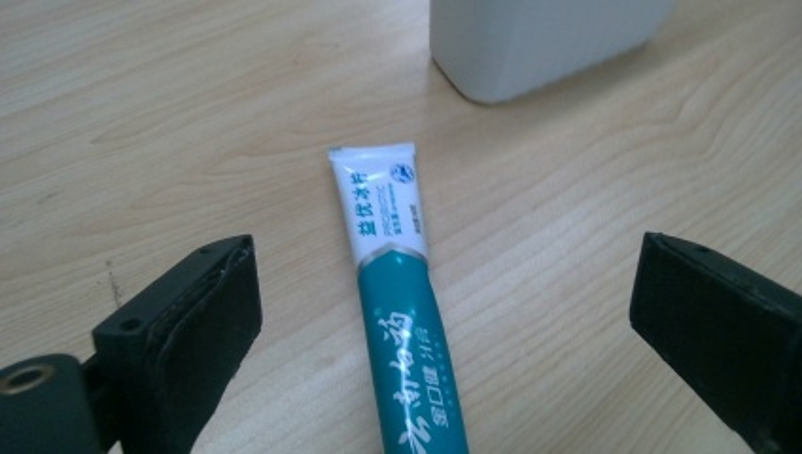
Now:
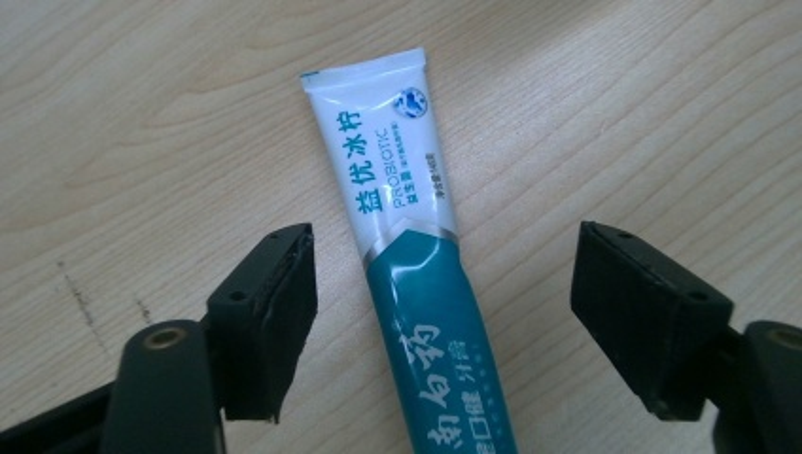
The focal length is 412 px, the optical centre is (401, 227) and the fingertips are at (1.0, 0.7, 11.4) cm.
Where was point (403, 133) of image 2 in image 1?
[396, 190]
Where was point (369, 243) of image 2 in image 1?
[363, 255]
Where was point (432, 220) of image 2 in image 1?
[411, 246]
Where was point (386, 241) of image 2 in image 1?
[376, 255]
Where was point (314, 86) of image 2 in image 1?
[337, 156]
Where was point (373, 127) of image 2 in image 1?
[375, 184]
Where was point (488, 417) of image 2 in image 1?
[442, 389]
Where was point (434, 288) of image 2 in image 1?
[408, 289]
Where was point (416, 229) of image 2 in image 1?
[399, 251]
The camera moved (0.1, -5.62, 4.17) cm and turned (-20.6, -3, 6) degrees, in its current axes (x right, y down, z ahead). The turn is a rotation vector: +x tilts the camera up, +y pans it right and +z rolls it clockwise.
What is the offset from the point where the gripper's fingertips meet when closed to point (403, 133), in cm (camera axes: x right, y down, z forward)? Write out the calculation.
Match in image 1: (396, 190)
Lens distortion: small
With the camera's turn undone = (396, 190) rotated by (20.6, 3, -6) degrees = (406, 28)
Parallax in y = 28 - 133 = -105 px
Pixels from centre = 28 - 227 = -199 px
Depth = (focal length * move down - pixels from centre * move ahead) / parallax = (412 * (-5.62) - (-199) * 4.17) / (-105) = (-2315.44 - (-829.83)) / (-105) = -1485.61 / (-105) = 14.1 cm
Right of the camera = (x - centre x) * depth / focal length = (403 - 401) * 14.1 / 412 = 0.1 cm
Down from the camera = (y - centre y) * depth / focal length = (133 - 227) * 14.1 / 412 = -3.2 cm
Offset = (right, down, depth) - fingertips = (0.1, -3.2, 14.1) - (1.0, 0.7, 11.4) = (-0.9, -3.9, 2.7) cm
Would the fingertips close on that exact spot? no
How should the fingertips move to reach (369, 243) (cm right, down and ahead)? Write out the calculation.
Match in image 1: (363, 255)
Lens distortion: small
With the camera's turn undone = (363, 255) rotated by (20.6, 3, -6) degrees = (379, 107)
Parallax in y = 107 - 243 = -136 px
Pixels from centre = 107 - 227 = -120 px
Depth = (focal length * move down - pixels from centre * move ahead) / parallax = (412 * (-5.62) - (-120) * 4.17) / (-136) = (-2315.44 - (-500.4)) / (-136) = -1815.04 / (-136) = 13.3 cm
Right of the camera = (x - centre x) * depth / focal length = (369 - 401) * 13.3 / 412 = -1.0 cm
Down from the camera = (y - centre y) * depth / focal length = (243 - 227) * 13.3 / 412 = 0.5 cm
Offset = (right, down, depth) - fingertips = (-1.0, 0.5, 13.3) - (1.0, 0.7, 11.4) = (-2.0, -0.2, 1.9) cm
Would the fingertips close on that exact spot? no
